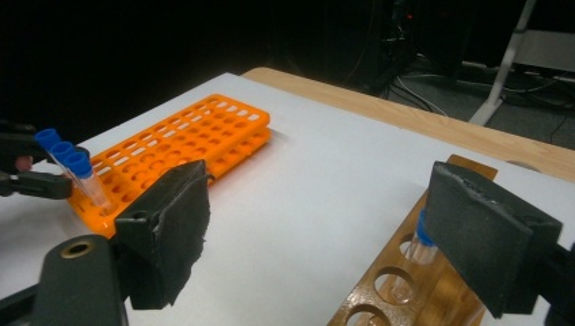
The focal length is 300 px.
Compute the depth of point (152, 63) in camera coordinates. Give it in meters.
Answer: 1.133 meters.
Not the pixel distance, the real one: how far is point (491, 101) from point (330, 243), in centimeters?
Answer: 161.5 centimeters.
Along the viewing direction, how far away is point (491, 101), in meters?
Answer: 1.494 meters.
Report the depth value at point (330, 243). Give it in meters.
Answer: 0.291 meters.
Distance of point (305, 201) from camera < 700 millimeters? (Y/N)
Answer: Y.
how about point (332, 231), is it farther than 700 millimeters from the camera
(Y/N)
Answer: N.
